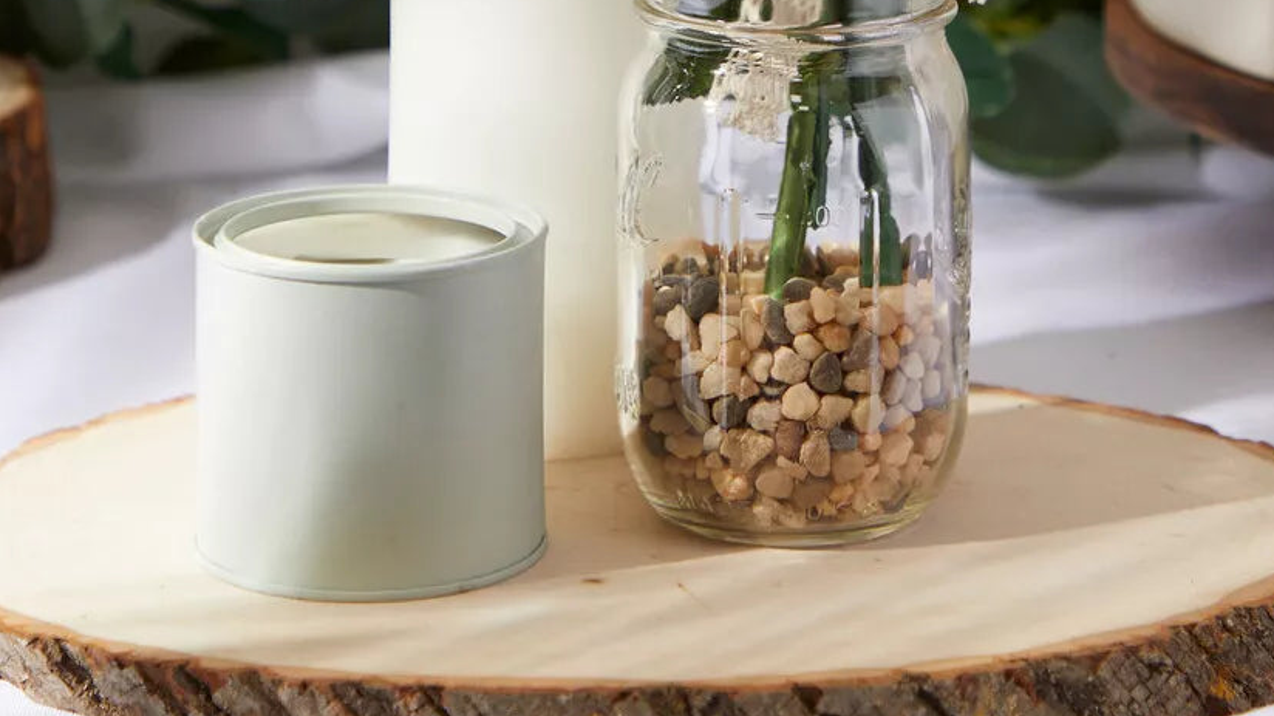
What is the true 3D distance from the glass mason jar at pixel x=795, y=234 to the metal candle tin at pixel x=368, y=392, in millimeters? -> Roughly 101 mm.
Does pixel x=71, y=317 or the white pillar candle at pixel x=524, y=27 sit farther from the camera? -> Pixel x=71, y=317, I'd say.
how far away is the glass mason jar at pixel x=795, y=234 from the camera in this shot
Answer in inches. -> 33.1 in or so.
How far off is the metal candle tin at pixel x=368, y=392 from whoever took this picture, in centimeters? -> The depth is 82.0 cm.
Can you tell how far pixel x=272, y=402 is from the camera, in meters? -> The depth is 0.823 m.
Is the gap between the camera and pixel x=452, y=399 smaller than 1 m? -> Yes.
